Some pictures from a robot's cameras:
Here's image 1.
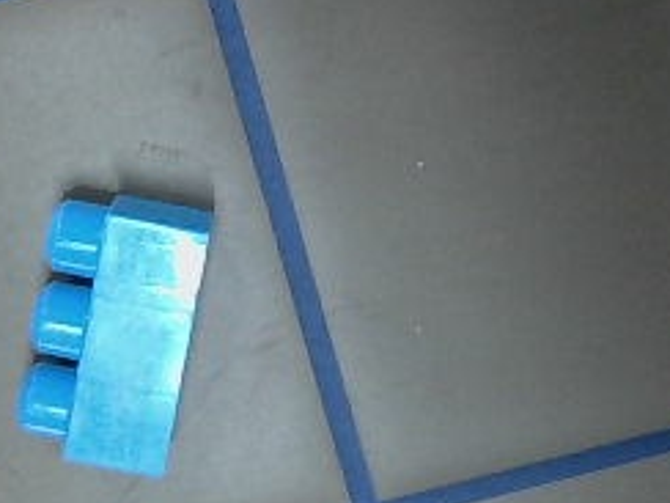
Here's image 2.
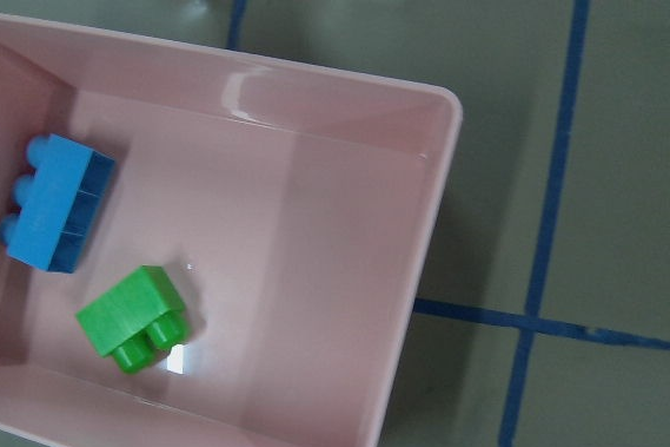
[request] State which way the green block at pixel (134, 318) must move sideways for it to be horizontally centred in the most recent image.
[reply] Right
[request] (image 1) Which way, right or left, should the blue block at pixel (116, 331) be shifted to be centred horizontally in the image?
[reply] Right
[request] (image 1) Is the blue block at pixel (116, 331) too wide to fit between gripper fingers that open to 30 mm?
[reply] Yes
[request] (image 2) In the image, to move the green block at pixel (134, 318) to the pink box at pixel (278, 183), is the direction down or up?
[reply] Up
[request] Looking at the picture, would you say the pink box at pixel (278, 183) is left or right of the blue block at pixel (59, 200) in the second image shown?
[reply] Right
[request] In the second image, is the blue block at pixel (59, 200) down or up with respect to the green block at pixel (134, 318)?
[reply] Up
